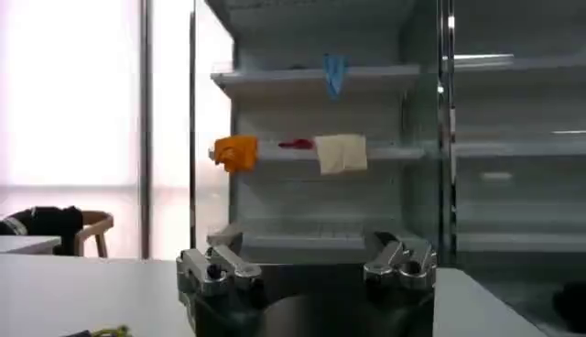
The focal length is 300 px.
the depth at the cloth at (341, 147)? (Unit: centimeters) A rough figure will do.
about 122 cm
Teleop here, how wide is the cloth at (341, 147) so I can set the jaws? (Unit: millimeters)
about 193 mm
